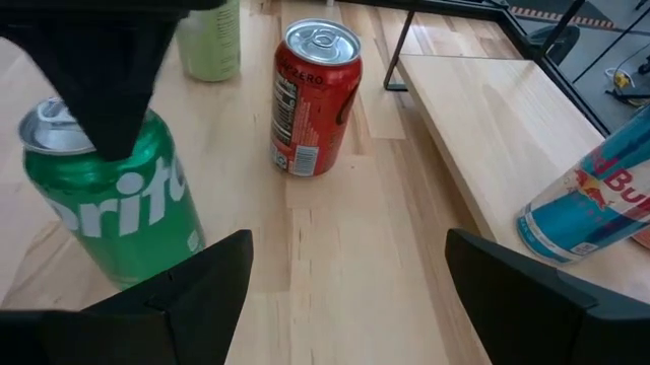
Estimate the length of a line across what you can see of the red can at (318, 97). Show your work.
Physical size ≈ 5.9 cm
Opposite edges: (273, 95), (353, 99)
Size in the image = √((353 − 273)² + (99 − 95)²) = 80 px
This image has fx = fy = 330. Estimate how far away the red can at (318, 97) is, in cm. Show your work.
Depth = focal length × physical size ÷ size in the image = 330 × 5.9 ÷ 80 = 24.3 cm
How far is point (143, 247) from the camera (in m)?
0.181
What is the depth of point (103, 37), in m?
0.106
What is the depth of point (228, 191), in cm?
28.6
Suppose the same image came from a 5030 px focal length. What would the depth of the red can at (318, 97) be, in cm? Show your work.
Depth = focal length × physical size ÷ size in the image = 5030 × 5.9 ÷ 80 = 371.0 cm
